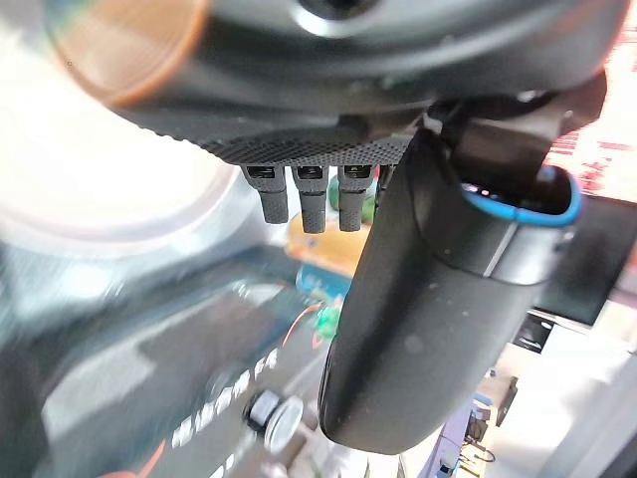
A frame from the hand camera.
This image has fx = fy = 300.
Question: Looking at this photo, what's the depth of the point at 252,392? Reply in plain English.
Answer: 482 mm, roughly.

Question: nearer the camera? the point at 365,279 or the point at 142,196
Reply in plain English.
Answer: Should be the point at 365,279.

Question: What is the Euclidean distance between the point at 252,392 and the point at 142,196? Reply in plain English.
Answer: roughly 369 mm

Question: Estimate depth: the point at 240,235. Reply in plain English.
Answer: It's 346 mm away.

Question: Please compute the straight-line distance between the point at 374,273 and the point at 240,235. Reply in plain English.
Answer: That's roughly 302 mm.

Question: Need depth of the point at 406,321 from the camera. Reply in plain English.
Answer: 61 mm or so.

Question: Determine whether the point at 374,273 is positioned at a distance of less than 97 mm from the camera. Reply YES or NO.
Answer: YES

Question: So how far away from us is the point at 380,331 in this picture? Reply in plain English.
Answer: 66 mm or so.

